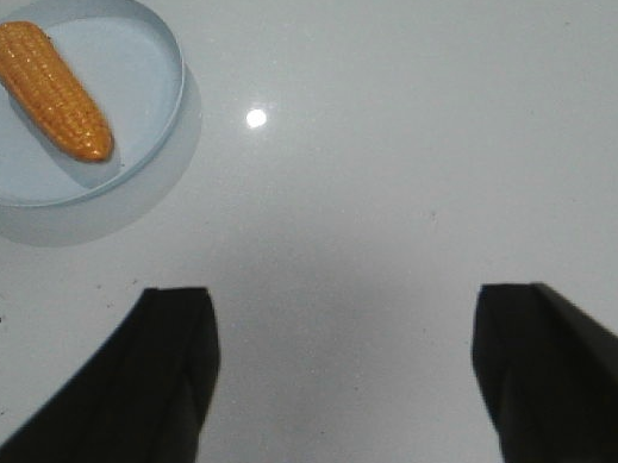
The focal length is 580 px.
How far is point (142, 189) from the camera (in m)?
0.41
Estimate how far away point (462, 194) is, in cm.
39.6
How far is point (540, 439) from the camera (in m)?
0.08
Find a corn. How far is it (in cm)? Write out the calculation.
Pixel: (23, 60)
Edges: (25, 111), (74, 77)
Apparent size = √((74 - 25)² + (111 - 77)²) = 60 px
True size ≈ 4.0 cm
Distance from the camera = focal length × true size / apparent size = 580 × 4.0 / 60 = 38.7 cm
